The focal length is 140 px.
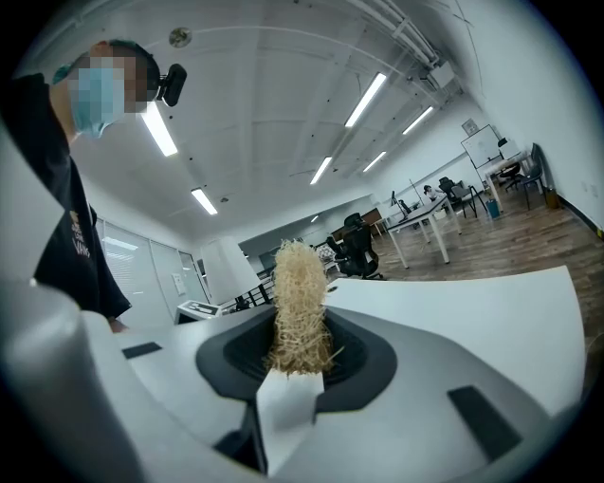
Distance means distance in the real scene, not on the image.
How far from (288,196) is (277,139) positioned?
2299mm

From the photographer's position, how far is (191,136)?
6.334 ft

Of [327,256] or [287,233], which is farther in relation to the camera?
[287,233]

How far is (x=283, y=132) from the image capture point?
9.821ft

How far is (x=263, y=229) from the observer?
4895 millimetres

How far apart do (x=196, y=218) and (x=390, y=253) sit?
598.2cm

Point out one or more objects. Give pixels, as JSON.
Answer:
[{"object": "scrubber", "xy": [299, 303]}]

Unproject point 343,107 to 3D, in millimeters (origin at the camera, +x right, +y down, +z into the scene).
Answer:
(1020, -3222, 2598)

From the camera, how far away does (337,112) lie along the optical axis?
2.719 meters

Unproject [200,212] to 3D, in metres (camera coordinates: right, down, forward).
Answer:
(-3.417, -0.972, 4.161)

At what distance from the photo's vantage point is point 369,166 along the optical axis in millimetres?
4941

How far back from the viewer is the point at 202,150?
2.389 m

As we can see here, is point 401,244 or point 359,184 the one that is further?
point 359,184

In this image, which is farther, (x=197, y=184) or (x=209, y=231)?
(x=209, y=231)

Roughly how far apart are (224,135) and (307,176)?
3.463 m

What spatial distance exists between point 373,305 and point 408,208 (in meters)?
5.238

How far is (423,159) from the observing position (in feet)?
12.449

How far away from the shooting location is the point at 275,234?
18.078ft
